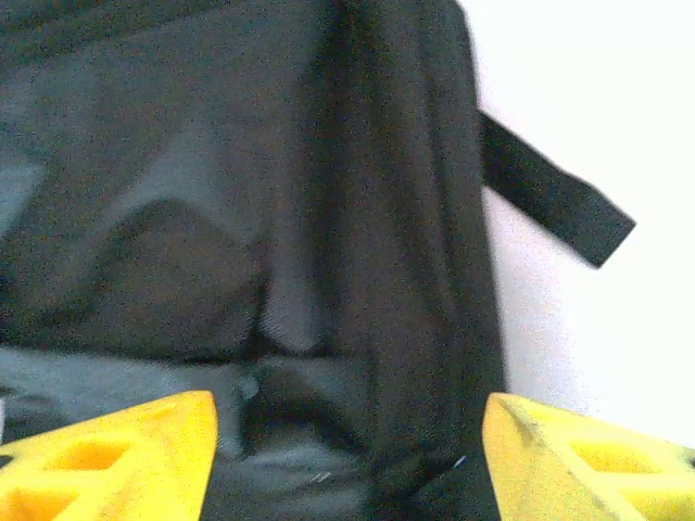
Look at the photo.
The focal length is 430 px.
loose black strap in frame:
yes
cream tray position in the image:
no cream tray visible
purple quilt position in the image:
no purple quilt visible
